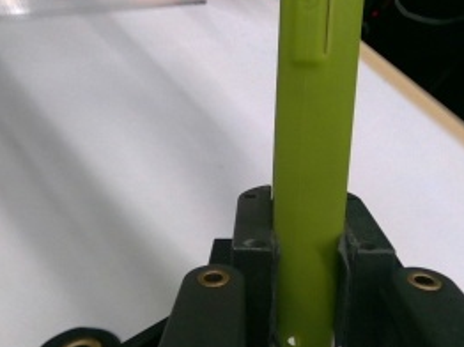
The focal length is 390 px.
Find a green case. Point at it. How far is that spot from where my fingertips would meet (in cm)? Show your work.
Where the fingertips would meet: at (289, 211), depth ≈ 11.2 cm
Green case: at (312, 146), depth ≈ 7.3 cm
Ahead = object depth − fingertip depth = 7.3 − 11.2 = -3.9 cm
Right of the fingertips ≈ 0.1 cm
Down from the fingertips ≈ -1.5 cm
Total distance = √(ahead² + right² + down²) = √((-3.9)² + 0.1² + (-1.5)²) = 4.2 cm
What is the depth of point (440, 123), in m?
0.43
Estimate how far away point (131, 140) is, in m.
0.22
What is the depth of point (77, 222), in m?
0.17
